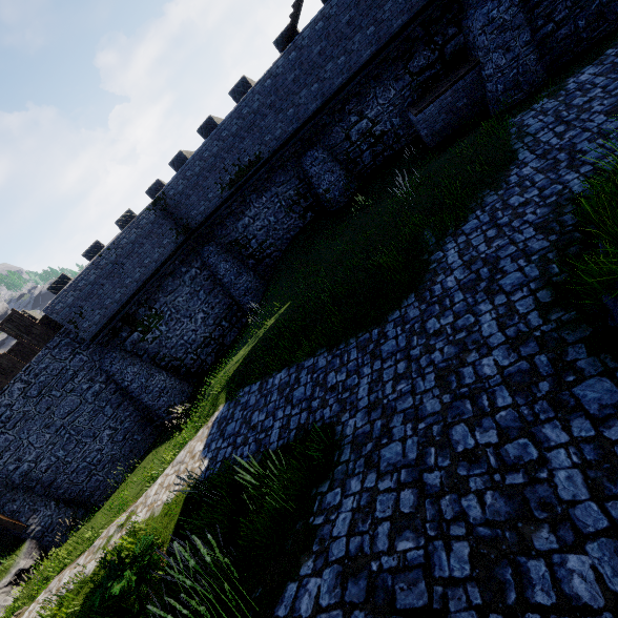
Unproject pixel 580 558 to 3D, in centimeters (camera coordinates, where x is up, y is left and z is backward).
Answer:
(-233, -254, -313)

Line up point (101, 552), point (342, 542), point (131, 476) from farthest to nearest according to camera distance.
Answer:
point (131, 476) → point (101, 552) → point (342, 542)

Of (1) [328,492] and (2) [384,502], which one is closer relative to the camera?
(2) [384,502]

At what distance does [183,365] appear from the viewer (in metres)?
21.0

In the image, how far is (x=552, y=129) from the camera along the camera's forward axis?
29.6ft

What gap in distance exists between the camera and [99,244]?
2161cm

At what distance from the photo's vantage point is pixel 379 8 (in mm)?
13403

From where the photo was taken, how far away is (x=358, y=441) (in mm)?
6019

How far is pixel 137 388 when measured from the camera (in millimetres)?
18948

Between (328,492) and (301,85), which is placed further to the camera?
(301,85)

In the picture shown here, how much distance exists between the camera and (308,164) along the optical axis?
1698 cm

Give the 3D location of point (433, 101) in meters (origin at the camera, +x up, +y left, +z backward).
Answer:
(8.44, -5.05, -13.63)

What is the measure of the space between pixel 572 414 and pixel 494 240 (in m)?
4.61

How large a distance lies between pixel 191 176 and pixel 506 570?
63.7ft

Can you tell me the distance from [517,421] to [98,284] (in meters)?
19.8

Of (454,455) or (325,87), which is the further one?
(325,87)

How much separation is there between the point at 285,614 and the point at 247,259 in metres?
19.1

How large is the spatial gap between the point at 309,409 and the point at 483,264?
514 cm

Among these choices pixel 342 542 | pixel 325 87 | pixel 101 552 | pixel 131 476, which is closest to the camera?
pixel 342 542

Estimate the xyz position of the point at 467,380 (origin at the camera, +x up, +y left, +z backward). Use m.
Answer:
(-1.16, -2.54, -5.39)

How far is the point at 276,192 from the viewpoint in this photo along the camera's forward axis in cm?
1870

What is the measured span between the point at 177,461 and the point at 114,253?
489 inches

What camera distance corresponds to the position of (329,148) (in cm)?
1713
